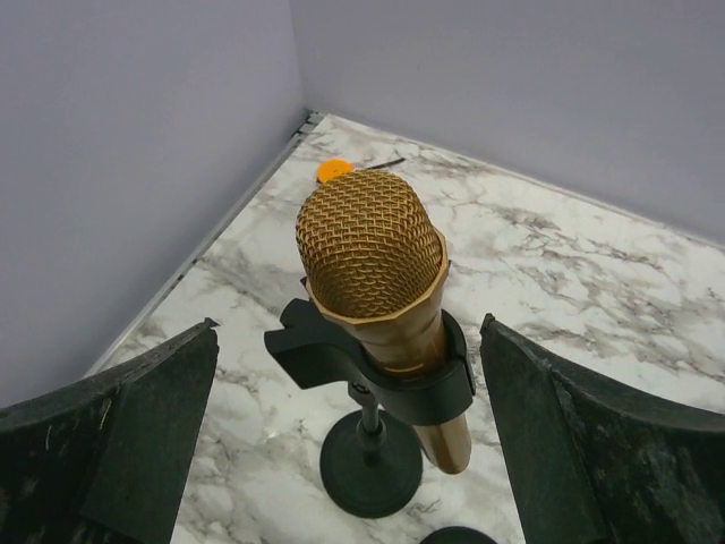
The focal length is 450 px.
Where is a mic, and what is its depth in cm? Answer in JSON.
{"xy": [374, 255], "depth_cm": 12.8}
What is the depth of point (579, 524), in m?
0.083
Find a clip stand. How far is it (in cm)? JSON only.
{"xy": [370, 459], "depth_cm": 46.1}
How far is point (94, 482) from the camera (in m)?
0.083
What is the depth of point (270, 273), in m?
0.612
